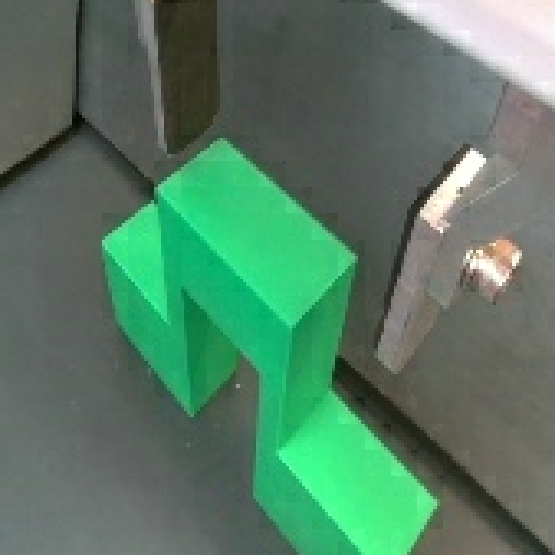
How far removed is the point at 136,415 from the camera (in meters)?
0.238

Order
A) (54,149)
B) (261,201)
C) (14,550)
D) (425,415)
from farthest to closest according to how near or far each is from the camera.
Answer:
(54,149) > (425,415) > (14,550) > (261,201)

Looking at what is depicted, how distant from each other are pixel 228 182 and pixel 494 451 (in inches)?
5.66

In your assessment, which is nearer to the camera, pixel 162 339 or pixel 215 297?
pixel 215 297

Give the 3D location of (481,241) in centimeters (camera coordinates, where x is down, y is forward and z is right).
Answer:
(-0.5, 10.7, 4.1)

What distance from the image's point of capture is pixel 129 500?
0.710ft

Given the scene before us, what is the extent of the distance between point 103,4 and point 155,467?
231 millimetres

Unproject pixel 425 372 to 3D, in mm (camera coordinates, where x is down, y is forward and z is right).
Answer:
(33, 235, 67)

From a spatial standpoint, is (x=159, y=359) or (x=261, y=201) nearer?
(x=261, y=201)

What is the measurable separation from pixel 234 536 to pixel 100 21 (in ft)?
0.846

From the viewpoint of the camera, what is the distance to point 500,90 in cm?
23.3

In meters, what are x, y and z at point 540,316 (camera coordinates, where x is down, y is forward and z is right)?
(0.013, 0.219, 0.109)

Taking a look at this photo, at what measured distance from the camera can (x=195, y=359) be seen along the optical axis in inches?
8.64

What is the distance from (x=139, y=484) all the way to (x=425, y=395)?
132 mm

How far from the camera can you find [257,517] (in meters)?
0.218

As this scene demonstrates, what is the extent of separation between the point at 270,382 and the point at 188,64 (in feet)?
0.262

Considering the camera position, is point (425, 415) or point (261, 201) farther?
point (425, 415)

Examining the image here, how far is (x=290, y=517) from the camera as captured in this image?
201 millimetres

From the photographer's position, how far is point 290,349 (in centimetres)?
15.2

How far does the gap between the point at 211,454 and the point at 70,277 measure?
0.113 metres

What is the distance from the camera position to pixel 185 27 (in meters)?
0.155

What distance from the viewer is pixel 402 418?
0.248m

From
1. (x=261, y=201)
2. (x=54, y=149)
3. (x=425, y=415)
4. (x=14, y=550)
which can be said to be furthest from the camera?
(x=54, y=149)
